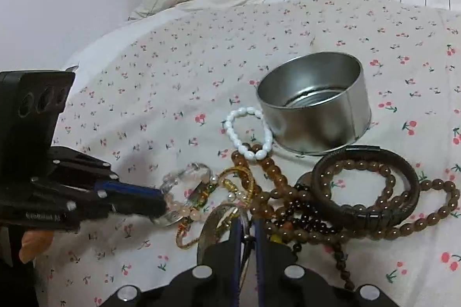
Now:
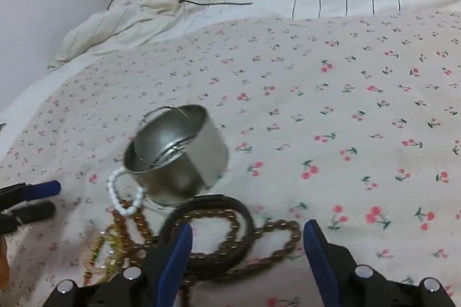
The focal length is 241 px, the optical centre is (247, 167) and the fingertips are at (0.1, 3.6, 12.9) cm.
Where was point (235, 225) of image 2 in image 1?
[392, 180]
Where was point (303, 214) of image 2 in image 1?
[458, 176]
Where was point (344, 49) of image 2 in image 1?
out of view
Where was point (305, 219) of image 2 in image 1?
[460, 180]
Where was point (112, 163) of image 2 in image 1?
[226, 104]
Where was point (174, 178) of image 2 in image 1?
[321, 123]
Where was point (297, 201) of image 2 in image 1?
[453, 162]
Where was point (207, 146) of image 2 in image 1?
[360, 96]
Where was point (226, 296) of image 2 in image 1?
[393, 253]
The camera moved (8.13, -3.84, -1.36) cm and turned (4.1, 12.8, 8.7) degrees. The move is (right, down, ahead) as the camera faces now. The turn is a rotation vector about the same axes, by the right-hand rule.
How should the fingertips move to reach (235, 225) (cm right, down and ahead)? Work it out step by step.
Match in image 1: (392, 180)
Lens distortion: too large to triangulate
Estimated depth ≈ 18.8 cm
Right of the camera = (x - centre x) * depth / focal length = (235 - 247) * 18.8 / 241 = -0.9 cm
Down from the camera = (y - centre y) * depth / focal length = (225 - 167) * 18.8 / 241 = 4.5 cm
Offset = (right, down, depth) - fingertips = (-0.9, 4.5, 18.8) - (0.1, 3.6, 12.9) = (-1.0, 0.9, 5.9) cm
Between the fingers? no
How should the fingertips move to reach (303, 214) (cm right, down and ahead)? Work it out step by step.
Match in image 1: (458, 176)
Lens distortion: too large to triangulate
Estimated depth ≈ 16.9 cm
Right of the camera ≈ 4.1 cm
Down from the camera ≈ 3.4 cm
Offset = (right, down, depth) - fingertips = (4.1, 3.4, 16.9) - (0.1, 3.6, 12.9) = (4.0, -0.2, 4.0) cm
Between the fingers? no
